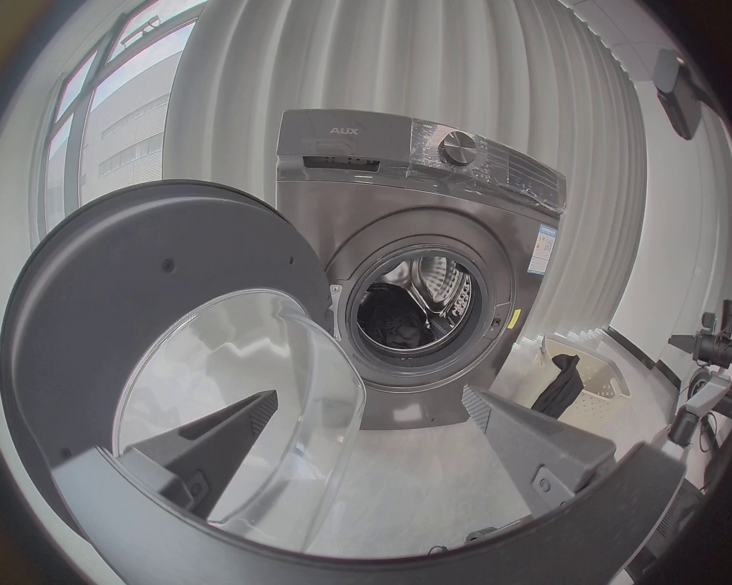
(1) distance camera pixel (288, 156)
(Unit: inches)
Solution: 10.2
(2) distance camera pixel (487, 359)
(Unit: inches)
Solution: 18.3
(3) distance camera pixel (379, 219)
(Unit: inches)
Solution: 12.5
